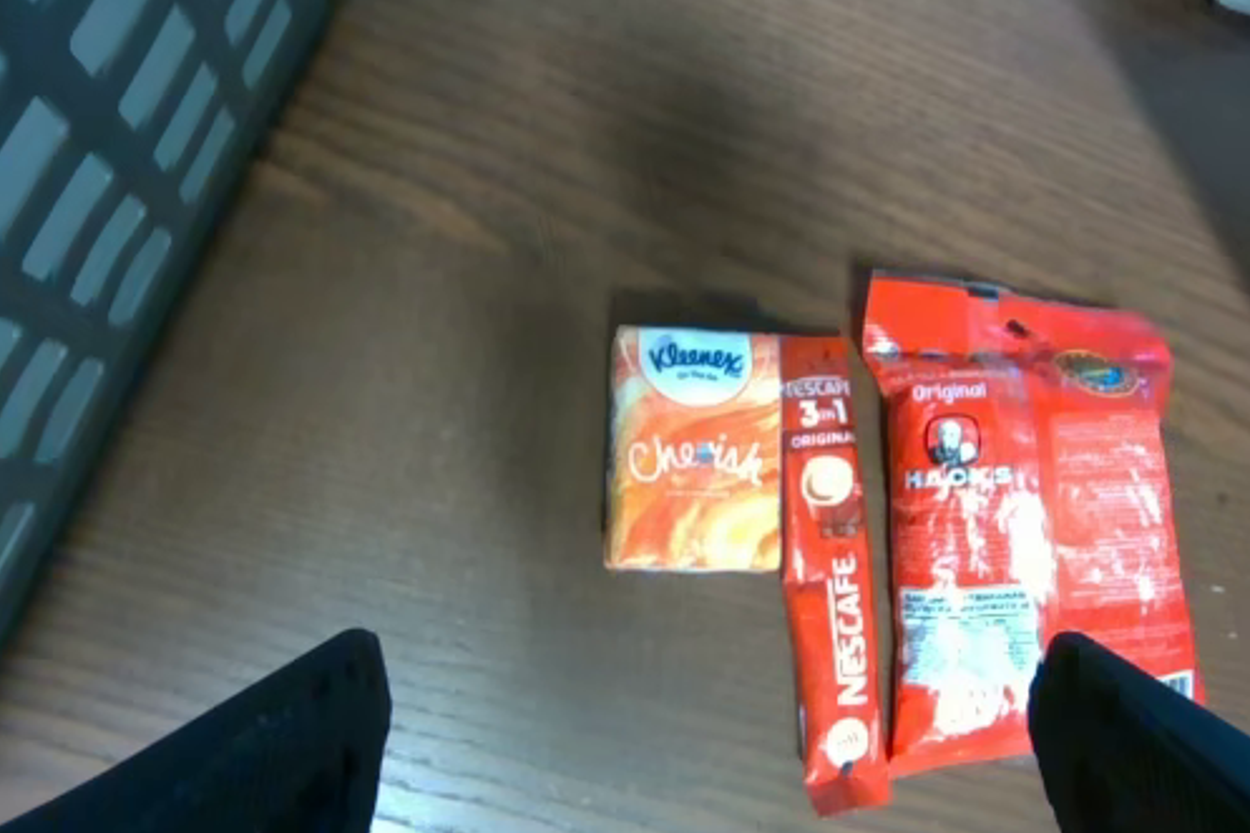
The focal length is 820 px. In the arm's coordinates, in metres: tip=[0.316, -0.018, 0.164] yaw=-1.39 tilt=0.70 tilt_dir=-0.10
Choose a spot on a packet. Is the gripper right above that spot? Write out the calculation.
Packet: pixel (1024, 378)
Spot straight below the gripper: (570, 605)
Error right in the image ≈ 0.143 m
Error up in the image ≈ 0.075 m
Image right, in the arm's axes = (cos(yaw), sin(yaw)) = (cos(-1.39), sin(-1.39)) = (0.180, -0.984)
Image up, in the arm's axes = (-sin(yaw), cos(yaw)) = (0.984, 0.180)
Move = error right · image right + error up · image up = 0.143 · (0.180, -0.984) + 0.075 · (0.984, 0.180) = (0.100, -0.127) m
Target = tip + move = (0.316, -0.018) + (0.100, -0.127) = (0.416, -0.145) m
Distance to move = √(0.100² + (-0.127)²) = 0.162 m
Lined up (within 0.02 m)? 0.162 ≥ 0.02, so no
